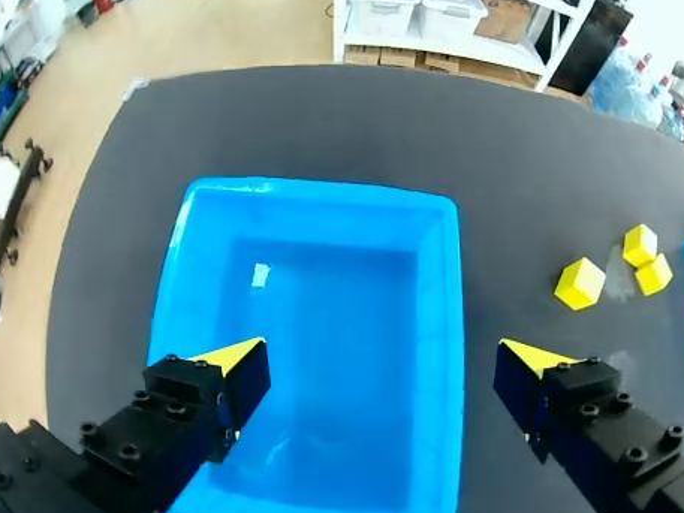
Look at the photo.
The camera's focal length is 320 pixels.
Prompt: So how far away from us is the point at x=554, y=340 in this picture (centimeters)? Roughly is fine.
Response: It's 21 centimeters away.

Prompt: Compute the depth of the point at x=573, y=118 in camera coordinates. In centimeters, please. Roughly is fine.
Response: Somewhere near 30 centimeters.

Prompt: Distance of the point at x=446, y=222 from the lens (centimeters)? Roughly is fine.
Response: About 18 centimeters.

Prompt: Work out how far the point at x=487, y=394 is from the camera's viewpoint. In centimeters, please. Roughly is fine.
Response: It's 21 centimeters away.

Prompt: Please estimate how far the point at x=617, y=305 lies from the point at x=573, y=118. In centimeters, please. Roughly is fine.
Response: About 25 centimeters.

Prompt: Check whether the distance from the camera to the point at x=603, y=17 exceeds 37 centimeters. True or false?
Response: true

